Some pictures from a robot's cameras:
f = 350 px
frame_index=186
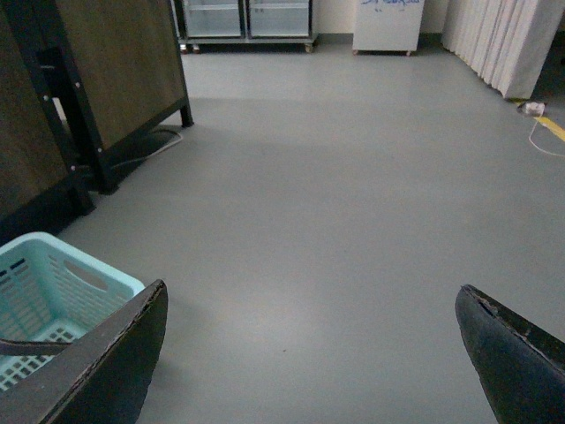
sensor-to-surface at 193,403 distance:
23.1 inches.
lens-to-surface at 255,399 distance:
23.2 inches.
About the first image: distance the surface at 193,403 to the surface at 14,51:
34.2 inches.
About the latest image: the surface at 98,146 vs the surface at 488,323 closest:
The surface at 488,323.
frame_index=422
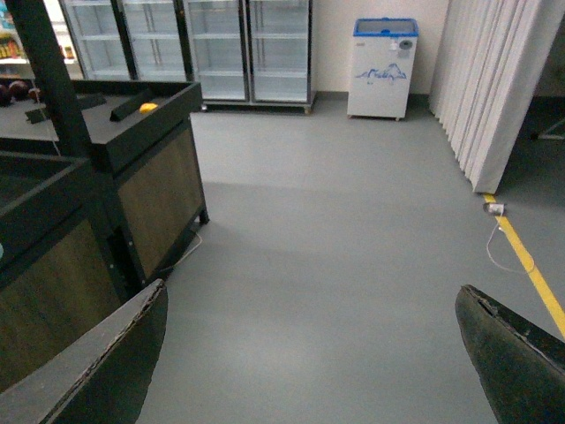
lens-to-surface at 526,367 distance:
2.9 inches.
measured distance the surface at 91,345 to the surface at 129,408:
0.8 inches.
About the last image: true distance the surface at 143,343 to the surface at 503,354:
3.3 inches.
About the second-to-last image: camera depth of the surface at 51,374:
2.5 inches.
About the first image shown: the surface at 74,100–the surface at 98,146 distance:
5.8 inches.
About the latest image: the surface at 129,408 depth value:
3.1 inches.
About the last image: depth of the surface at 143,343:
3.3 inches.
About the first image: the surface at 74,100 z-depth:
38.3 inches.
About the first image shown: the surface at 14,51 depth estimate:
31.8 inches.
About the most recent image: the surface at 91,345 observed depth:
2.8 inches.
